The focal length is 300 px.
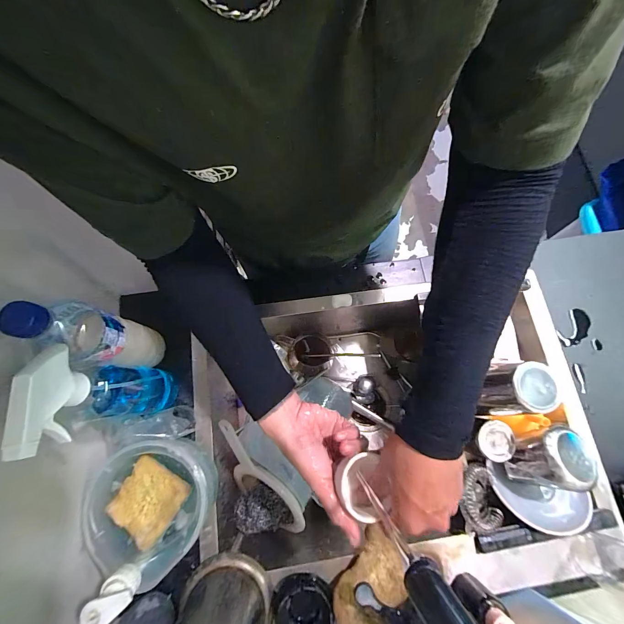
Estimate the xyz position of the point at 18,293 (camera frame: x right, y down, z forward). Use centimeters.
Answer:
(-32.2, -2.0, 32.4)

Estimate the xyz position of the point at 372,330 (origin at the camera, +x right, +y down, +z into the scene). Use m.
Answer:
(0.141, 0.044, 0.695)

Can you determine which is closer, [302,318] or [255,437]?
[255,437]

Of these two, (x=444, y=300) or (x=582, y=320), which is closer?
(x=444, y=300)

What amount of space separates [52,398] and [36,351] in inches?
4.11

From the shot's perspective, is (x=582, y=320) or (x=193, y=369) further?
(x=582, y=320)

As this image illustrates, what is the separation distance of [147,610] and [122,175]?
1.665 feet

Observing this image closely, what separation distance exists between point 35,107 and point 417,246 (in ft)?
5.108

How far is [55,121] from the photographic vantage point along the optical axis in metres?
0.178

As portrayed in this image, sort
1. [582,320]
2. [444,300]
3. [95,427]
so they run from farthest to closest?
[582,320] → [95,427] → [444,300]

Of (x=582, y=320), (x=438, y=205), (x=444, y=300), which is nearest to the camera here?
(x=444, y=300)

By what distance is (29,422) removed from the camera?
0.744ft

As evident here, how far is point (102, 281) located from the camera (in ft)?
1.496

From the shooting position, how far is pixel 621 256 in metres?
1.337

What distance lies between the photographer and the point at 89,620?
261 millimetres

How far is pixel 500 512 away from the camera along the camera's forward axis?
420mm

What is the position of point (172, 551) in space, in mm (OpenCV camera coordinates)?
(-159, 273, 337)

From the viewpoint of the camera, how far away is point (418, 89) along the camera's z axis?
197mm

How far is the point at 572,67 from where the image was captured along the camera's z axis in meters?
0.179

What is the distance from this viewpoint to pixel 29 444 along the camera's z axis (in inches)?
8.83

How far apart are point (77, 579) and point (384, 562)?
0.362 meters

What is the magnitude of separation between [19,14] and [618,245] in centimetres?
196.0

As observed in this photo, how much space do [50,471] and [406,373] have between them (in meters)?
0.594
